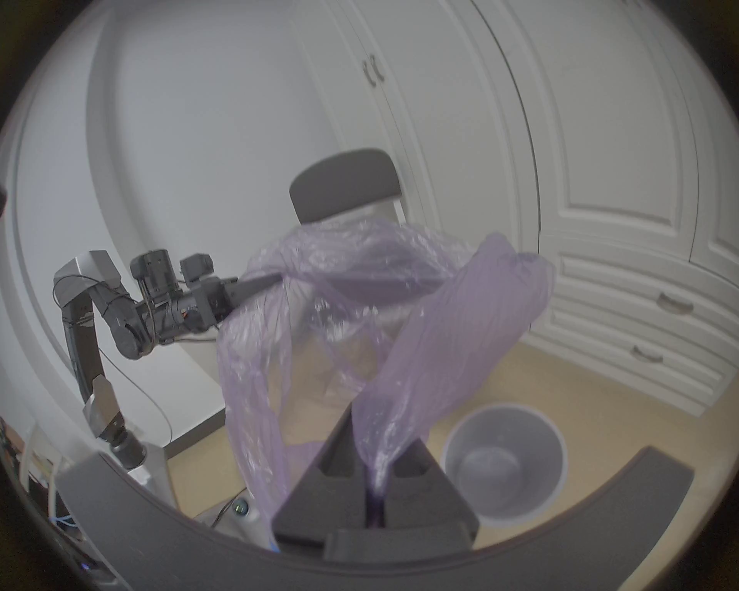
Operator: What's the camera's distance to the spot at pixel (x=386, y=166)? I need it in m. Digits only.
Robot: 0.616
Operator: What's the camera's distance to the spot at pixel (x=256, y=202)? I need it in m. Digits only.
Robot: 0.826
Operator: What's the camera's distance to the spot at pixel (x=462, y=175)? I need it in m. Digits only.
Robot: 0.492
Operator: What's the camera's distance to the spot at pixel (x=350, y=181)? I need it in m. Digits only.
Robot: 0.629
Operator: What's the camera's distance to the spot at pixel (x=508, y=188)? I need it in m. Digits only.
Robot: 0.410
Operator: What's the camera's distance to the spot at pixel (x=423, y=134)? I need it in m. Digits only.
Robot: 0.498
